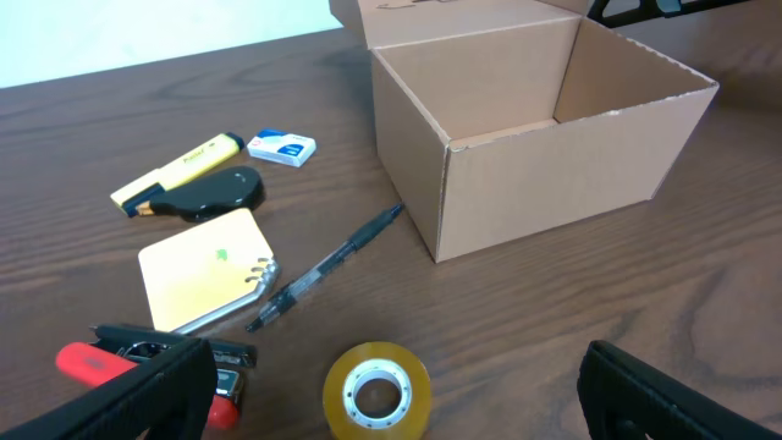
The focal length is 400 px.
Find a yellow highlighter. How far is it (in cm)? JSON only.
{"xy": [224, 146], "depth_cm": 36.0}
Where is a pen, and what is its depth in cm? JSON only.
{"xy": [284, 300], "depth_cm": 25.3}
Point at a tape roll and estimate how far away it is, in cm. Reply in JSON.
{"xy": [379, 361], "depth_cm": 21.4}
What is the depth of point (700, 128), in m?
0.389
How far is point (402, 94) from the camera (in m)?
0.248
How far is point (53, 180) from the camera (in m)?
0.352
